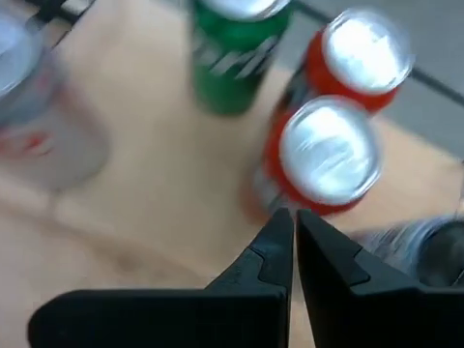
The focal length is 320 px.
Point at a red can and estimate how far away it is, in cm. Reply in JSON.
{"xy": [360, 57], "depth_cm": 18.3}
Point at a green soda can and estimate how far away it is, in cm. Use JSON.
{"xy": [239, 25], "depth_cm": 17.6}
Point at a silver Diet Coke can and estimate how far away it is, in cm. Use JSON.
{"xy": [33, 130], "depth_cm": 15.2}
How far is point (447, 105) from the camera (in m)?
1.654
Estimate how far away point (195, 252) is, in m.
0.249
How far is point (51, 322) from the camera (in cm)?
3.4
